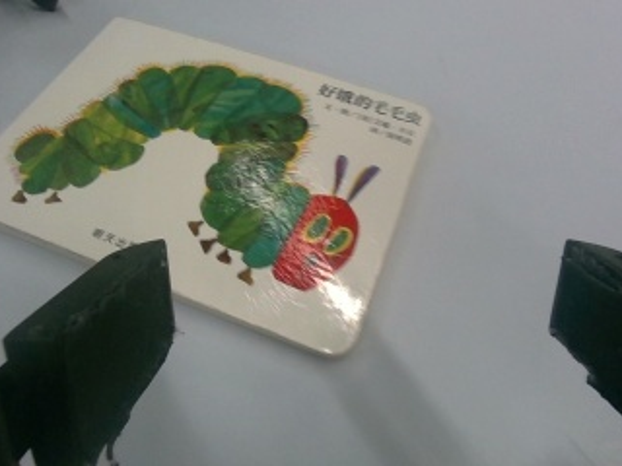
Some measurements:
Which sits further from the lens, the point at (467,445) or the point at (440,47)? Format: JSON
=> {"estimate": "point at (440,47)"}
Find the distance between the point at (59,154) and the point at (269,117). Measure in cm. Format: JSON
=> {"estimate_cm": 9.3}
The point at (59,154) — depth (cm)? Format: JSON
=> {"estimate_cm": 18.7}
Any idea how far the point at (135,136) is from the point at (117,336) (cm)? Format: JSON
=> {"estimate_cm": 14.3}
